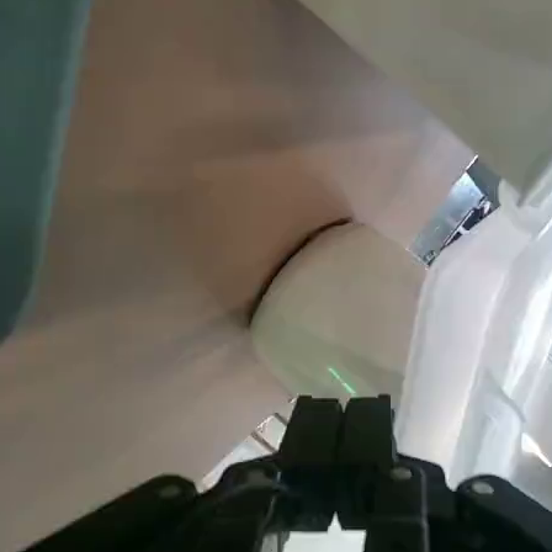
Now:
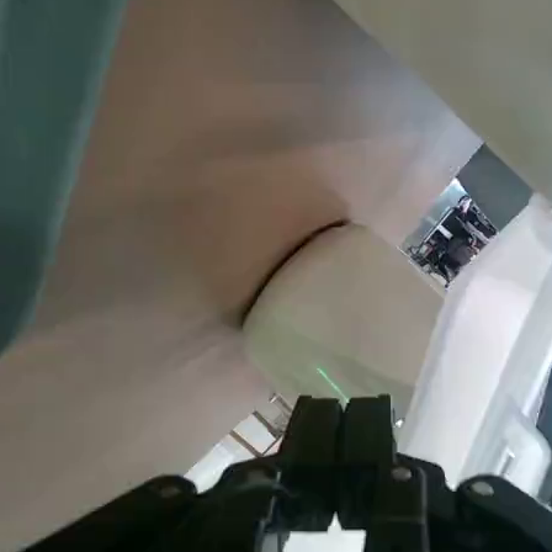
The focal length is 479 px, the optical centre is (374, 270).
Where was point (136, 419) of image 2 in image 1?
[151, 417]
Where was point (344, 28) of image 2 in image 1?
[322, 29]
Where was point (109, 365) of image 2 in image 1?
[118, 362]
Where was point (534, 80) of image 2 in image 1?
[481, 64]
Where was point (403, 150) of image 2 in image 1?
[402, 149]
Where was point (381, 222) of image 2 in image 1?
[387, 221]
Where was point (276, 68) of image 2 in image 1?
[257, 70]
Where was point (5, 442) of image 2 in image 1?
[23, 436]
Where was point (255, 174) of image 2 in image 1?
[247, 174]
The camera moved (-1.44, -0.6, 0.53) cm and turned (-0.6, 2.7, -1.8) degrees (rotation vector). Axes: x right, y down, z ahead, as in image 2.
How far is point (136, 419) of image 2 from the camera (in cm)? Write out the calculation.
Match in image 1: (151, 417)
Lens distortion: small
Without the rotation = (151, 417) rotated by (0.6, -2.7, 1.8) degrees = (119, 407)
Shift in x = 119 - 136 = -17 px
Pixels from centre = 119 - 374 = -255 px
Depth = (focal length × move right - pixels from centre × move ahead) / shift = (479 × (-1.44) - (-255) × 0.53) / (-17) = (-689.76 - (-135.15)) / (-17) = -554.61 / (-17) = 32.6 cm
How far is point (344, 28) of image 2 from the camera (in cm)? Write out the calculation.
Match in image 1: (322, 29)
Lens distortion: small
Without the rotation = (322, 29) rotated by (0.6, -2.7, 1.8) degrees = (306, 19)
Shift in x = 306 - 344 = -38 px
Pixels from centre = 306 - 374 = -68 px
Depth = (focal length × move right - pixels from centre × move ahead) / shift = (479 × (-1.44) - (-68) × 0.53) / (-38) = (-689.76 - (-36.04)) / (-38) = -653.72 / (-38) = 17.2 cm
